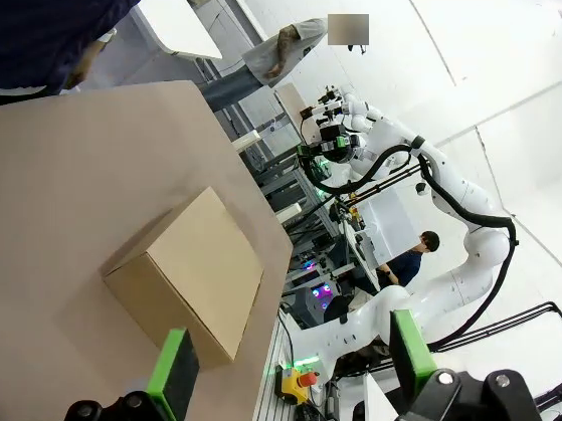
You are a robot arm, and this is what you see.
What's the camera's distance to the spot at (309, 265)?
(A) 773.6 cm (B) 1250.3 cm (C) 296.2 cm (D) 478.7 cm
C
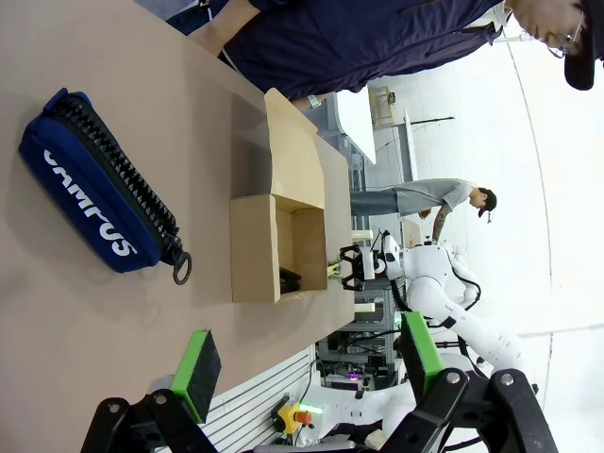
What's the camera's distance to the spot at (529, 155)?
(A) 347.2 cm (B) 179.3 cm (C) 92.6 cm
A
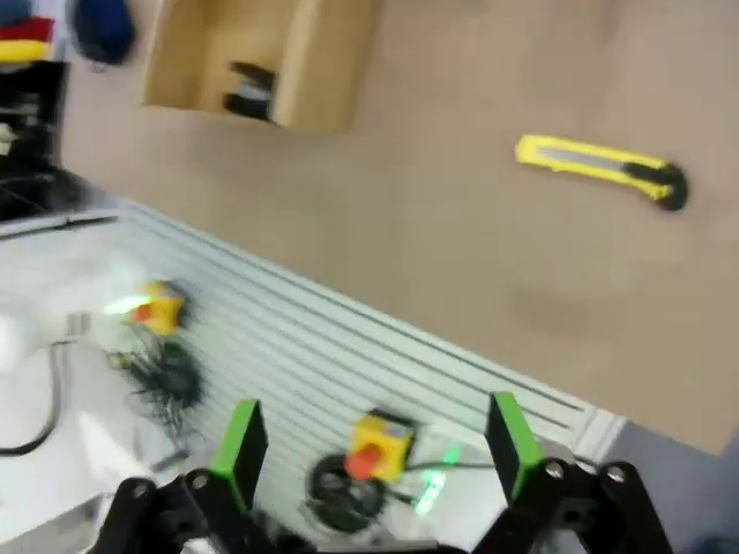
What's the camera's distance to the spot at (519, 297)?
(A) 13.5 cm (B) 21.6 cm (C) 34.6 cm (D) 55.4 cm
C
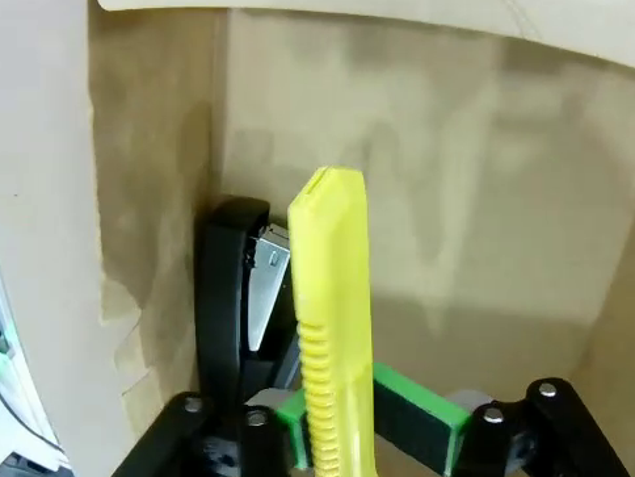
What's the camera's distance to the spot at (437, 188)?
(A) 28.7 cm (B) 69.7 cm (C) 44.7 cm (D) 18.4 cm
D
